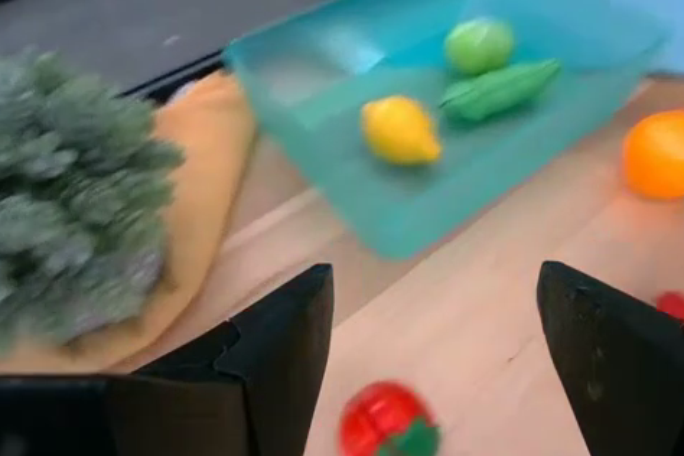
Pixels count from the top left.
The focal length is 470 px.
Query: Hauling the red toy strawberry seen at [390, 433] over to the orange fruit seen at [673, 145], which side of the red toy strawberry seen at [390, 433] is the leading side, right or left? Return JSON.
Result: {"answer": "right"}
Query: If depth keying removed only the more distant of the red toy strawberry seen at [390, 433] and the orange fruit seen at [673, 145], would the orange fruit seen at [673, 145] disappear from the picture? Return JSON.
Result: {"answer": "yes"}
Query: Loading items starting from the right side of the image, is the orange fruit seen at [673, 145] loaded before or after the red toy strawberry seen at [390, 433]? Return JSON.
Result: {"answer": "before"}
Query: Which of the red toy strawberry seen at [390, 433] or the orange fruit seen at [673, 145] would a ball rolled straight from the camera at constant speed take longer to hit, if aimed at each in turn? Return JSON.
Result: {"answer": "the orange fruit"}
